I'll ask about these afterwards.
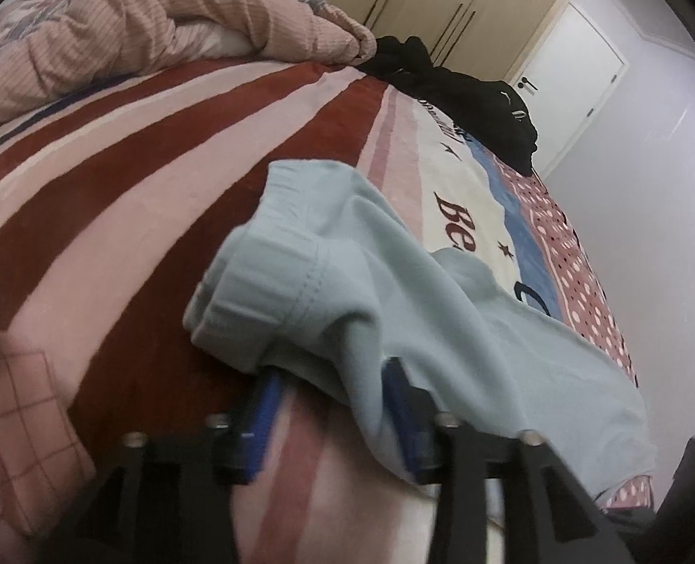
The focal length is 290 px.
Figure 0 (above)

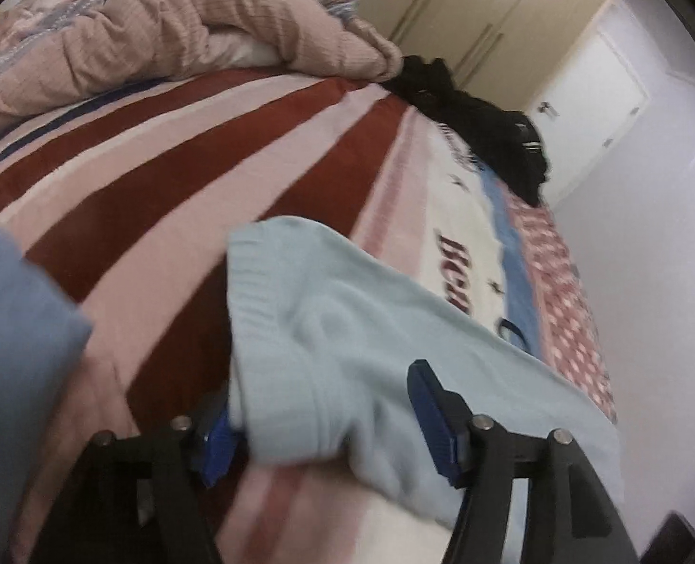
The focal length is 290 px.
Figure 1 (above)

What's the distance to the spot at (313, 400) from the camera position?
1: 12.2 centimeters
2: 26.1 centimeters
1

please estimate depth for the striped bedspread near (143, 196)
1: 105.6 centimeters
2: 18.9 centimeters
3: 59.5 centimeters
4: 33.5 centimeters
2

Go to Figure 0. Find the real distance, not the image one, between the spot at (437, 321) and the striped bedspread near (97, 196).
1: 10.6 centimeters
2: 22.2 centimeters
2

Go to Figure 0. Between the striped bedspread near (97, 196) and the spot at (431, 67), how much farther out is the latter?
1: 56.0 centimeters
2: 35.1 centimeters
1

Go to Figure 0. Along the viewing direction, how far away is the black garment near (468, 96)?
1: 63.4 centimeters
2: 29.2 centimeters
1

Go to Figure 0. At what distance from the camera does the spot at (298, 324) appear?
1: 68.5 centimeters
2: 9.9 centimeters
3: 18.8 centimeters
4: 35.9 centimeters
2

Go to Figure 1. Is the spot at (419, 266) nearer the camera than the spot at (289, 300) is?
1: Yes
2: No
2

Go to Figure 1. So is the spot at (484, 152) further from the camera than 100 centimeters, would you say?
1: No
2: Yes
1

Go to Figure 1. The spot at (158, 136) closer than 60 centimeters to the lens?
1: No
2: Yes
2

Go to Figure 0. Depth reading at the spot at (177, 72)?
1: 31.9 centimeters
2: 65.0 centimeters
1

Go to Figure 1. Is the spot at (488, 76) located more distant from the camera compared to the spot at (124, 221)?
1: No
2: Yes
2

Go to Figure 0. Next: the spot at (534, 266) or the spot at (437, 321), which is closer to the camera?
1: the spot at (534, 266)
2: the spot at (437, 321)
2

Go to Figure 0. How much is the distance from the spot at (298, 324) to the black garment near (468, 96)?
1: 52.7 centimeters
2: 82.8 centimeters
2

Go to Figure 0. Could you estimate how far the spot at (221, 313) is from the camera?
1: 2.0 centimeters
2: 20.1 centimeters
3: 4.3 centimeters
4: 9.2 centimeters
4

